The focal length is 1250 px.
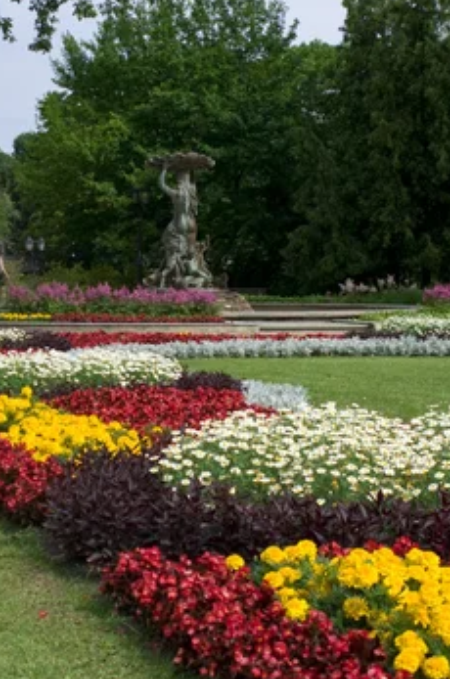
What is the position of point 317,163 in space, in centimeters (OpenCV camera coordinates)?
(289, -548, 3912)

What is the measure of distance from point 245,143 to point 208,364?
2551cm

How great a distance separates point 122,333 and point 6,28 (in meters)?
6.73

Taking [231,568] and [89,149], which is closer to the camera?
[231,568]

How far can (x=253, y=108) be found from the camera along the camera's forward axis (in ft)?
139

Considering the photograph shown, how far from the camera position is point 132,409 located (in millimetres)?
9987

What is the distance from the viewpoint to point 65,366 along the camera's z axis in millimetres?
12372

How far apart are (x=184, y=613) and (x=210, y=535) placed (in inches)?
38.9

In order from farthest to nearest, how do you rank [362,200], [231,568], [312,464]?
[362,200] → [312,464] → [231,568]

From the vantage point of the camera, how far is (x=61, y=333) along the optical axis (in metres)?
20.5

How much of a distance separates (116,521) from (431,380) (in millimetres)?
8936

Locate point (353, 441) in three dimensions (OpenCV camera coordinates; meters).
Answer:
(0.71, 0.56, 6.94)

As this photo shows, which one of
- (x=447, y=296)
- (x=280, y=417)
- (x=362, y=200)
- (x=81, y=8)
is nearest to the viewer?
(x=280, y=417)

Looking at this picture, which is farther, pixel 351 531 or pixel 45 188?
pixel 45 188

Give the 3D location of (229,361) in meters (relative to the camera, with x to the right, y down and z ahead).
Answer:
(0.07, 0.31, 18.24)

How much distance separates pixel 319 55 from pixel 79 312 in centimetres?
2300

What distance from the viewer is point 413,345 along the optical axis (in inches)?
775

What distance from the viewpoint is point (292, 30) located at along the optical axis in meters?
45.3

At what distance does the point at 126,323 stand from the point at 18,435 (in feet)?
47.4

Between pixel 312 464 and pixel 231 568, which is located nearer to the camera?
pixel 231 568

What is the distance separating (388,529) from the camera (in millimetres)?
5545

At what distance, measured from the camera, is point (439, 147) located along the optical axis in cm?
3699

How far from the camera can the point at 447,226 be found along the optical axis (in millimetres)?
37978
